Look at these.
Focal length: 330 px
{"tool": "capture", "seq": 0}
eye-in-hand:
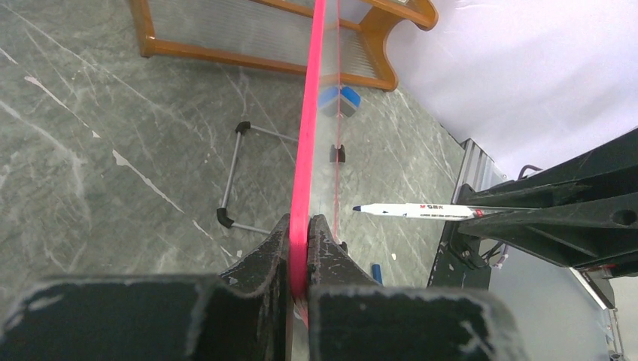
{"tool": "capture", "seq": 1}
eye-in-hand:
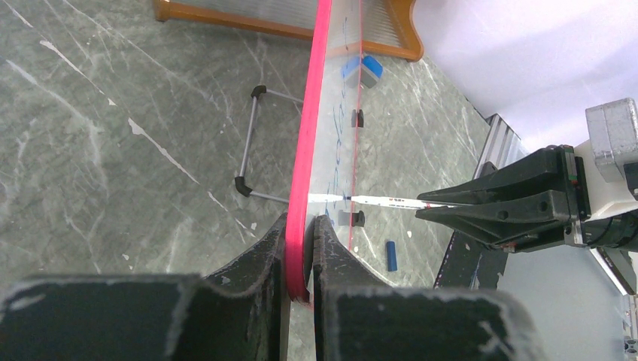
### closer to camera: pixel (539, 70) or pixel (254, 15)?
Pixel (254, 15), it seems.

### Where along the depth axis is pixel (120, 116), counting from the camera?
The depth is 337 millimetres.

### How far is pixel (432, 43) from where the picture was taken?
Maybe 764 millimetres.

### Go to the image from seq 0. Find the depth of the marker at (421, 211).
Maybe 204 millimetres.

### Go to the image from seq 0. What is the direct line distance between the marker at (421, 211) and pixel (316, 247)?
It's about 120 millimetres.

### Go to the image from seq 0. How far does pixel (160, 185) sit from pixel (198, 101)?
The distance is about 138 millimetres.

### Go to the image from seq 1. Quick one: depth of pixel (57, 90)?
Roughly 316 millimetres from the viewpoint.

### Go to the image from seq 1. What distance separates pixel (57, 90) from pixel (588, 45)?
About 848 millimetres, straight-line.

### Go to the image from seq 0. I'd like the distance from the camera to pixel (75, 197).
I'd say 305 millimetres.

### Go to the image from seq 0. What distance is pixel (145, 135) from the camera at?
Around 372 millimetres.

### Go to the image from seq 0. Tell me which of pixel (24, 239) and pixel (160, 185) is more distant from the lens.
Pixel (160, 185), by depth.

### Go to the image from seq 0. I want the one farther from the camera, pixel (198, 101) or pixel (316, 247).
Pixel (198, 101) is deeper.

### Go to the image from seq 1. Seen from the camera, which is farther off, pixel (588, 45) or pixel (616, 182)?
The more distant is pixel (588, 45).

